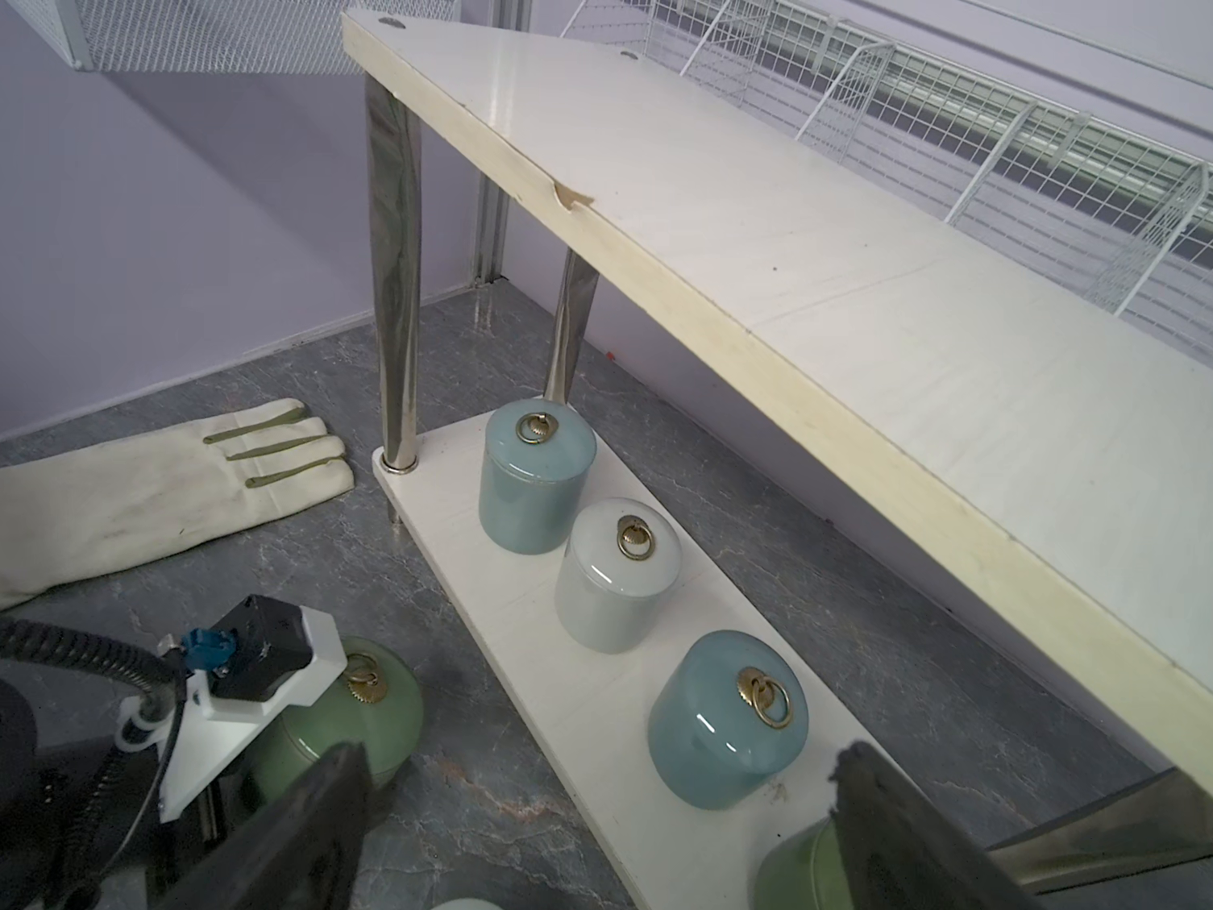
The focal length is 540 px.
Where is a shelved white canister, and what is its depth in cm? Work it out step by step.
Position in the image: (618, 577)
Edges: (579, 642), (647, 506)
Apparent size = √((647 - 579)² + (642 - 506)²) = 152 px
Physical size ≈ 10.1 cm
Distance from the camera = focal length · physical size / apparent size = 540 · 10.1 / 152 = 35.9 cm
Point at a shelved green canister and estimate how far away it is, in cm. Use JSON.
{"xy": [798, 897], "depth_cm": 26.4}
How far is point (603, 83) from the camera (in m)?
0.284
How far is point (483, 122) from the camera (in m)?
0.197
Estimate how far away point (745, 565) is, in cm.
56.4
